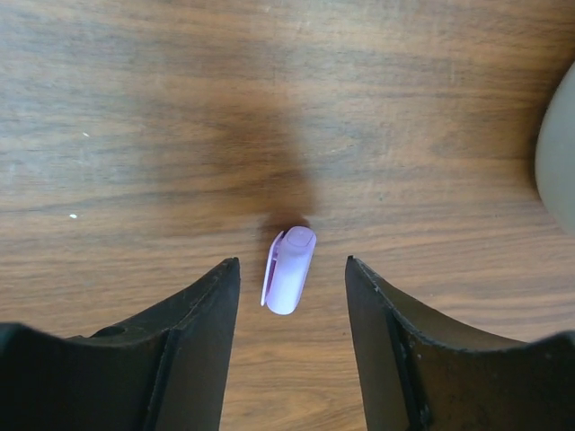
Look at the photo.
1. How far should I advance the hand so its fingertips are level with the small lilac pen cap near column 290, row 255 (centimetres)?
0.7 centimetres
